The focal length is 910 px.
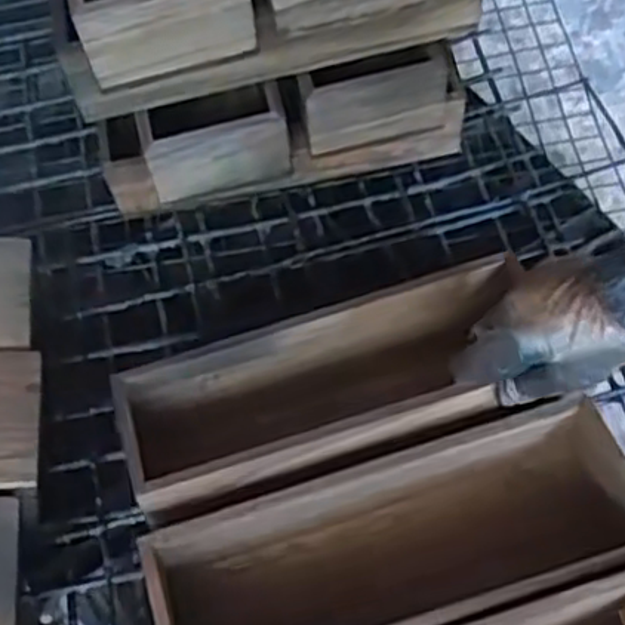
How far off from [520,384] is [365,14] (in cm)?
24.0

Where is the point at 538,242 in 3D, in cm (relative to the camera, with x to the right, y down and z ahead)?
(17.6, -5.4, 72.4)

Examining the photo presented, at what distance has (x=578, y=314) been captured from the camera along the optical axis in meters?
0.479

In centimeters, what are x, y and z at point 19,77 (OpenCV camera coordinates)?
(-27.1, -21.7, 83.2)

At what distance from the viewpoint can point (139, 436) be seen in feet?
1.956

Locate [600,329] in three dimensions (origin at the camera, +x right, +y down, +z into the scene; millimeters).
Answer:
(148, 9, 477)

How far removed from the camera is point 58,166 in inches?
30.58

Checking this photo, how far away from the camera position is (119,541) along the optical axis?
59.8 centimetres

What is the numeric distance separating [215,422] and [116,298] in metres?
0.150

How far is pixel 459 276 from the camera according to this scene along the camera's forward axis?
0.610 m

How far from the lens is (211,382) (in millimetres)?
603

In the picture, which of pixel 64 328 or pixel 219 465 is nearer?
pixel 219 465

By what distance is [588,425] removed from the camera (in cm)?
54.8

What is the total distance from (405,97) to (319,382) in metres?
0.207

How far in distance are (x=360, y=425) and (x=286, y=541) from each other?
9.1 centimetres

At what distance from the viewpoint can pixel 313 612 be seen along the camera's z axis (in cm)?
54.3

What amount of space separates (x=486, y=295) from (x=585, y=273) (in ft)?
0.430

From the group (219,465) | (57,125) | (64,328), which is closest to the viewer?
(219,465)

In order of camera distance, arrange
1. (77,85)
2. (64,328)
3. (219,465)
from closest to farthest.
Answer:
(219,465) < (77,85) < (64,328)

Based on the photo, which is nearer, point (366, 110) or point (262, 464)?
point (262, 464)

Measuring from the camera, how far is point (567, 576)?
48.6cm

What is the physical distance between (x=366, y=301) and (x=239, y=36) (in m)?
0.187

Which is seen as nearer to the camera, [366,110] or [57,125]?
[366,110]
